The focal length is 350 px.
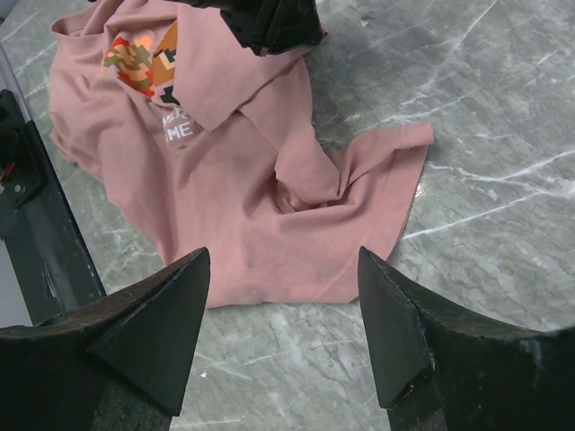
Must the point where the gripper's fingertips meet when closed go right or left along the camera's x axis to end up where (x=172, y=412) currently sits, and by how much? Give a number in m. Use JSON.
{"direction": "left", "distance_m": 0.031}

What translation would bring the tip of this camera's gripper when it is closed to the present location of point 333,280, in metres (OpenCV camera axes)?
(0.038, 0.037, 0.142)

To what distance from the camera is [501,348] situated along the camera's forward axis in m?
0.045

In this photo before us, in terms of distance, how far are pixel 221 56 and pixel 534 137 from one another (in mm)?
306

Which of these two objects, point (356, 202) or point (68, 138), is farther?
point (68, 138)

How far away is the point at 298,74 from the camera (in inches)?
13.60

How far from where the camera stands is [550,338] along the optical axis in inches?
1.59

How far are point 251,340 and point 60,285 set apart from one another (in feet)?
0.911

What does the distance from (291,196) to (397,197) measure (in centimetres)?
9.1

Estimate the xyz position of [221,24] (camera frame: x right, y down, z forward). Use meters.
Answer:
(-0.081, -0.210, 0.389)

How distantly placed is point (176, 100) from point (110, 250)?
19.8cm

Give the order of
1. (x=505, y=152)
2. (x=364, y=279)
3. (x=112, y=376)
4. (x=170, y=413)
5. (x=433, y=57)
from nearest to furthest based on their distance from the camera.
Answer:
1. (x=112, y=376)
2. (x=170, y=413)
3. (x=364, y=279)
4. (x=505, y=152)
5. (x=433, y=57)

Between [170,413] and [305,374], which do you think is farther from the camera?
[305,374]

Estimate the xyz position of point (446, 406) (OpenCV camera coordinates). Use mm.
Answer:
(28, 36, 66)

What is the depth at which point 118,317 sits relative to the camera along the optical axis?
78 millimetres

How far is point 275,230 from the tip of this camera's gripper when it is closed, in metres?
0.130

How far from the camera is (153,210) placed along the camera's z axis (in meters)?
0.372

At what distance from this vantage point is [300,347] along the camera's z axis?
0.320 metres

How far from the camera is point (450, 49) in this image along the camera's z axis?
0.306 m

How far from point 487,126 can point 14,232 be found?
597 millimetres

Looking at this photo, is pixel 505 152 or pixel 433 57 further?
pixel 433 57

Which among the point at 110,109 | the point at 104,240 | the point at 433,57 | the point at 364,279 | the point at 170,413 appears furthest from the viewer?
the point at 104,240

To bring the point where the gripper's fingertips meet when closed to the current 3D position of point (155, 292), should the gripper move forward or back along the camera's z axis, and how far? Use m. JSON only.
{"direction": "back", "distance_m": 0.053}

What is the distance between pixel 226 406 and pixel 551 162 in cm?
35.2

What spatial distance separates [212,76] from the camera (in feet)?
1.232

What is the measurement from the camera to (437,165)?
0.297m

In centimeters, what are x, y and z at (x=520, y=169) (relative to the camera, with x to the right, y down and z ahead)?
(17.6, -3.5, 27.3)
